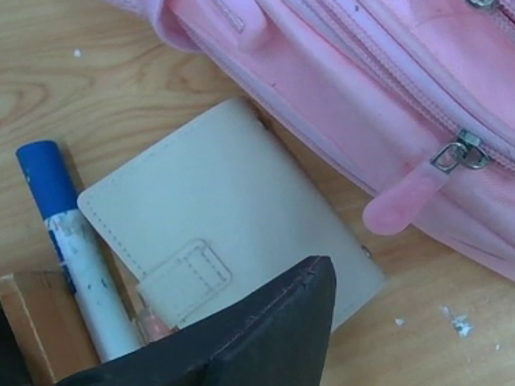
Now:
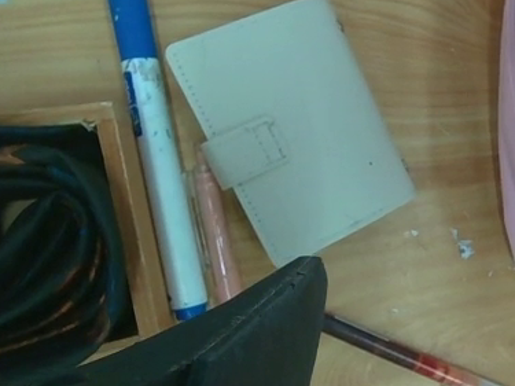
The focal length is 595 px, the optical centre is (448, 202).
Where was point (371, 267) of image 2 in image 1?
[358, 371]
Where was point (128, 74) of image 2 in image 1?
[51, 233]
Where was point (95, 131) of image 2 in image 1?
[1, 308]
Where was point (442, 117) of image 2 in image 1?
hidden
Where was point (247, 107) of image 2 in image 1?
[175, 236]
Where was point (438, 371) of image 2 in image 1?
out of view
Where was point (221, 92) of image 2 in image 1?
[144, 228]
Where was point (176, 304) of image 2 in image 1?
out of view
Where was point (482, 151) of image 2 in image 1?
hidden
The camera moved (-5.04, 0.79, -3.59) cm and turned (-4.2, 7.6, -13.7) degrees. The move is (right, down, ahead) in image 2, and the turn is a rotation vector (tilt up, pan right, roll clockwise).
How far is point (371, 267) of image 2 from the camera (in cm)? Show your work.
Same point in image 1: (358, 371)
Lens distortion: small
With the camera's turn undone = (358, 371) rotated by (4.2, -7.6, 13.7) degrees = (245, 294)
Disparity in x = 245 - 371 = -126 px
Pixels from centre = 245 - 448 = -203 px
Depth = (focal length × move right - pixels from centre × move ahead) / disparity = (595 × (-5.04) - (-203) × (-3.59)) / (-126) = (-2998.8 - 728.77) / (-126) = -3727.57 / (-126) = 29.6 cm
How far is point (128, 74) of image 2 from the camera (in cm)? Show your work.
Same point in image 1: (51, 233)
Lens distortion: too large to triangulate
Depth ≈ 24.6 cm
